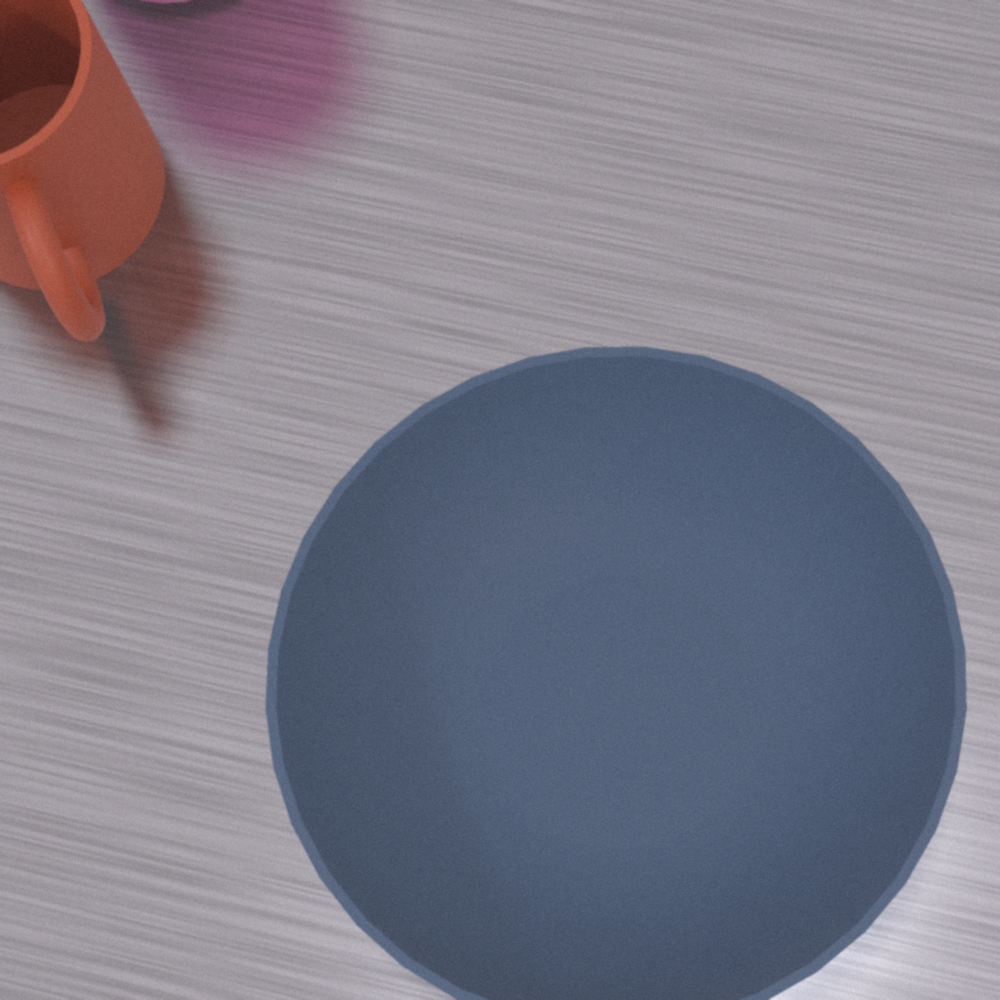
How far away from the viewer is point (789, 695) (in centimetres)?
78.7

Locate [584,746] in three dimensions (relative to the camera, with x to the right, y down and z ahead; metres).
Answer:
(0.024, 0.071, 0.789)

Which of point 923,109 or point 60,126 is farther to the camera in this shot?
point 923,109

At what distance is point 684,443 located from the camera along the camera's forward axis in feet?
2.595

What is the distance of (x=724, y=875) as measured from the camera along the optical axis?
0.772m

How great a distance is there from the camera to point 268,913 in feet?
2.590

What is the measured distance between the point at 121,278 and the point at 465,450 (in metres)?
0.133

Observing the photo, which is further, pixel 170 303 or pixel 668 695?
pixel 170 303

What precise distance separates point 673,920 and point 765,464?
5.21 inches

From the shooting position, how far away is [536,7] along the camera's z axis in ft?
2.813

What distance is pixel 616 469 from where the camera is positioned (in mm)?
798

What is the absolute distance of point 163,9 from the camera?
2.853ft

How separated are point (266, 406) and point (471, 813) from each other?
0.142m

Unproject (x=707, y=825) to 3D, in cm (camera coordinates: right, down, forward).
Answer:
(5.9, 9.3, 78.0)

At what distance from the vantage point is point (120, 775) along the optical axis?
804 mm

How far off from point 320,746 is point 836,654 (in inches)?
5.89

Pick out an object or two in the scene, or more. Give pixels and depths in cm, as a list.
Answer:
- bowl [616,684]: 79.3 cm
